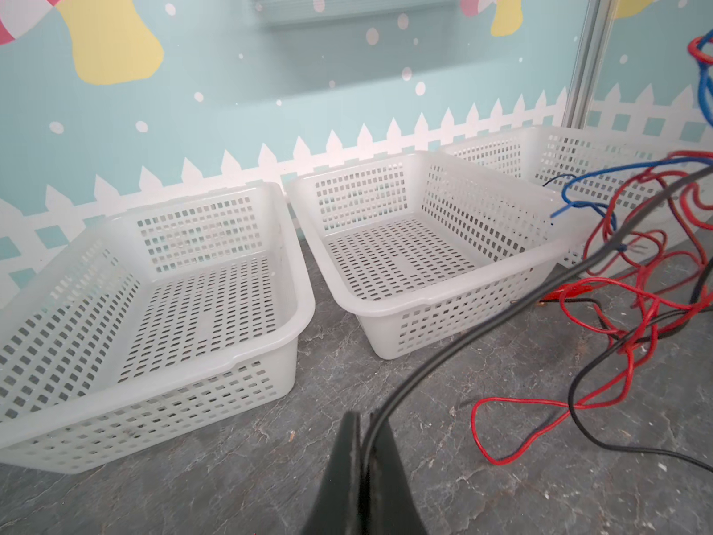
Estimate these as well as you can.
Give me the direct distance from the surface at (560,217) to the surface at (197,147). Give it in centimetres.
Around 50.3 centimetres, point to point.
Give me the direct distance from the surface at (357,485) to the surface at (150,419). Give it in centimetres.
Around 23.5 centimetres, point to point.
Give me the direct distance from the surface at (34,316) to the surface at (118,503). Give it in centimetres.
Around 18.1 centimetres, point to point.
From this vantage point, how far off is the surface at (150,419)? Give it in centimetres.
It's about 23.3 centimetres away.
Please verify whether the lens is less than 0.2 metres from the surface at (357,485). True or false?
true
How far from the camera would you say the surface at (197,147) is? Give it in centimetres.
46.6 centimetres from the camera.
